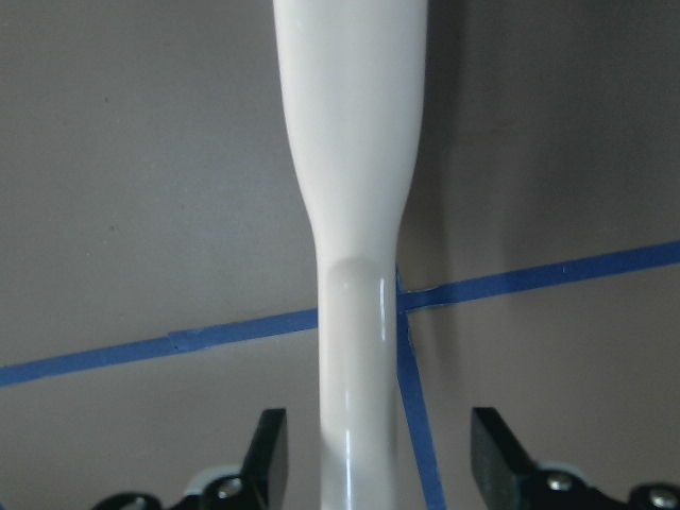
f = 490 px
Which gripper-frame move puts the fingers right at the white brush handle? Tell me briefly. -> Go 1.0 cm to the left, 11.3 cm up and 2.6 cm back.
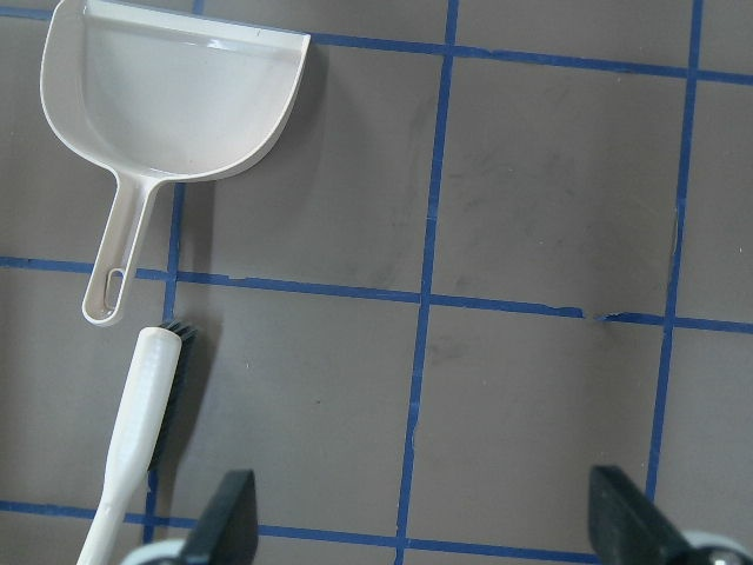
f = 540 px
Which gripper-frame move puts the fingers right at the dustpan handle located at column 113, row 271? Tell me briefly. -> Go 23.5 cm to the left, 4.0 cm up and 30.0 cm forward.
